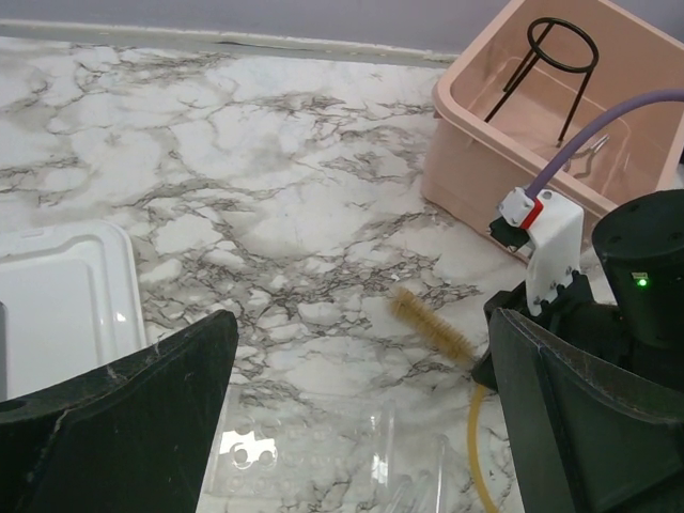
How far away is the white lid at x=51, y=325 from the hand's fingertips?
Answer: 33 centimetres.
